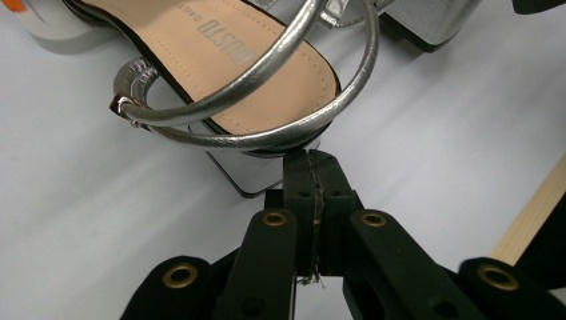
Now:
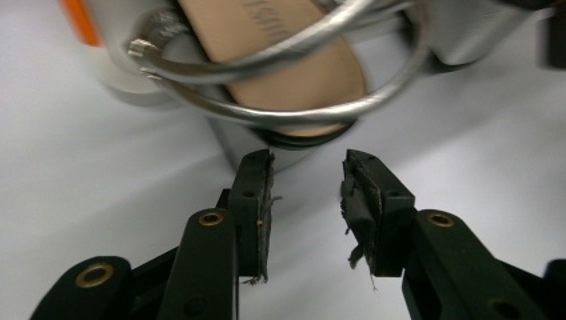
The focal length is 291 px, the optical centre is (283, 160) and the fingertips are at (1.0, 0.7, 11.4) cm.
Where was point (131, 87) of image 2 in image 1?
[57, 34]
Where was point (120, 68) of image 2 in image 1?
[46, 24]
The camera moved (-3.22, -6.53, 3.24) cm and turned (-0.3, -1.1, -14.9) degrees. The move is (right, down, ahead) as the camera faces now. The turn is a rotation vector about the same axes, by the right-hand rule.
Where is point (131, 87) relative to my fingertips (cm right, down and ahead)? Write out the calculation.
Same point in image 1: (57, 34)
Lens distortion: small
With the camera's turn undone = (57, 34) rotated by (0.3, 1.1, 14.9) degrees = (105, -19)
Disparity in y = -19 - 87 = -106 px
Pixels from centre = -19 - 160 = -179 px
Depth = (focal length × move down - pixels from centre × move ahead) / disparity = (291 × (-6.53) - (-179) × 3.24) / (-106) = (-1900.23 - (-579.96)) / (-106) = -1320.27 / (-106) = 12.5 cm
Right of the camera = (x - centre x) × depth / focal length = (131 - 283) × 12.5 / 291 = -6.5 cm
Down from the camera = (y - centre y) × depth / focal length = (87 - 160) × 12.5 / 291 = -3.1 cm
From the fingertips = (right, down, depth) - fingertips = (-6.5, -3.1, 12.5) - (1.0, 0.7, 11.4) = (-7.5, -3.8, 1.1) cm
Between the fingers? no
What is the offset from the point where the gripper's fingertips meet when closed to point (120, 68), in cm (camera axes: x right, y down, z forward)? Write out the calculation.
Same point in image 1: (46, 24)
Lens distortion: small
With the camera's turn undone = (46, 24) rotated by (0.3, 1.1, 14.9) degrees = (97, -31)
Disparity in y = -31 - 68 = -99 px
Pixels from centre = -31 - 160 = -191 px
Depth = (focal length × move down - pixels from centre × move ahead) / disparity = (291 × (-6.53) - (-191) × 3.24) / (-99) = (-1900.23 - (-618.84)) / (-99) = -1281.39 / (-99) = 12.9 cm
Right of the camera = (x - centre x) × depth / focal length = (120 - 283) × 12.9 / 291 = -7.2 cm
Down from the camera = (y - centre y) × depth / focal length = (68 - 160) × 12.9 / 291 = -4.1 cm
From the fingertips = (right, down, depth) - fingertips = (-7.2, -4.1, 12.9) - (1.0, 0.7, 11.4) = (-8.2, -4.8, 1.5) cm
Between the fingers? no
